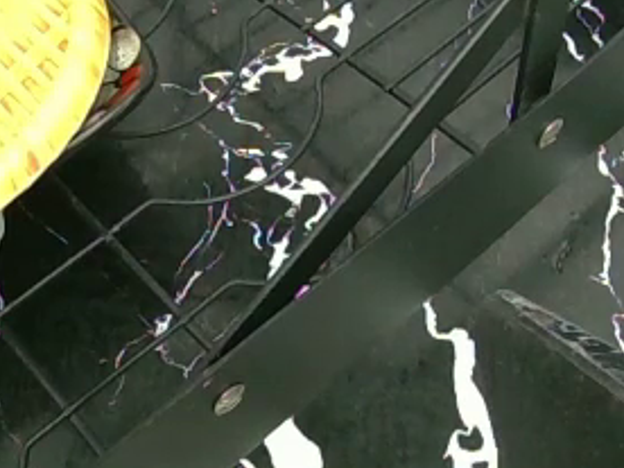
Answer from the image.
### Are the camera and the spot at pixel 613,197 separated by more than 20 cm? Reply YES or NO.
YES.

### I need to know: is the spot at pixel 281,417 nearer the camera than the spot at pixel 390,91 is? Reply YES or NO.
YES.

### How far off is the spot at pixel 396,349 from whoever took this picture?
Approx. 25.1 cm.

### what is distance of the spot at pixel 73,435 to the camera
Approx. 23.5 cm.

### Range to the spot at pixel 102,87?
Approx. 21.9 cm.

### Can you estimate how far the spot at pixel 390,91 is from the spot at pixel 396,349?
Approx. 9.3 cm.

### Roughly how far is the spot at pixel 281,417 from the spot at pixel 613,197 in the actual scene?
Approx. 13.6 cm.

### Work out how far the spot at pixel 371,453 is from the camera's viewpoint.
Approx. 23.6 cm.

